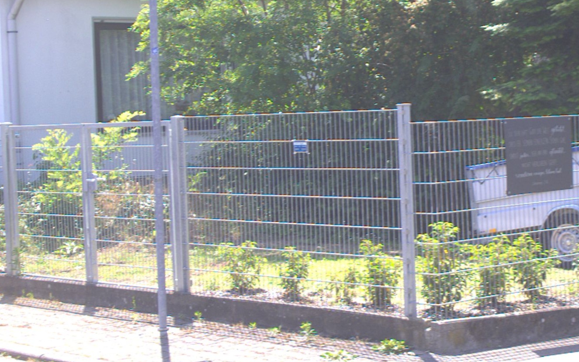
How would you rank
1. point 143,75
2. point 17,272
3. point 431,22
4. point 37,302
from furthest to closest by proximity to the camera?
1. point 143,75
2. point 431,22
3. point 17,272
4. point 37,302

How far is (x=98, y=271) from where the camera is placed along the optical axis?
14.8 meters

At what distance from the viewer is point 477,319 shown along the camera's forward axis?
10.2 metres

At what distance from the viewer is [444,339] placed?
9754mm

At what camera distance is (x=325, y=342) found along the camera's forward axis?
1047 centimetres

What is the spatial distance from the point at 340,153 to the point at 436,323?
8517 mm

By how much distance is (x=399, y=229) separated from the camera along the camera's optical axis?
17.7m

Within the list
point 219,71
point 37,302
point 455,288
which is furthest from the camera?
point 219,71

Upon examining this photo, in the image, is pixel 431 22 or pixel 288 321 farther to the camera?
pixel 431 22

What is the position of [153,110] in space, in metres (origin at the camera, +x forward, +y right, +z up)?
(21.08, -1.91, 0.99)

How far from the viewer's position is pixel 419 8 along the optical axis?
1722cm

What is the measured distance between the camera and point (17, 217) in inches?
678

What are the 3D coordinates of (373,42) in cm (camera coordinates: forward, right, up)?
(1784, 100, 165)

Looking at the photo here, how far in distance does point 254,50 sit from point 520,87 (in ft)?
10.4

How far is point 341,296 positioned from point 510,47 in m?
6.69

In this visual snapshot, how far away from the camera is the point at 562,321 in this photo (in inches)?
410

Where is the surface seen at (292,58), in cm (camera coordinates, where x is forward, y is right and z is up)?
(1741, 4, 142)

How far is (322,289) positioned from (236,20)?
611 centimetres

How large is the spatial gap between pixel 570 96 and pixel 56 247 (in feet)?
19.5

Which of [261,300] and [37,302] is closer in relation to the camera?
[261,300]

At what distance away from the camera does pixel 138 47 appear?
68.9 ft

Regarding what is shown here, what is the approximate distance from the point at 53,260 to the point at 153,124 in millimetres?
5201

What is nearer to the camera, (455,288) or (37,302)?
(455,288)
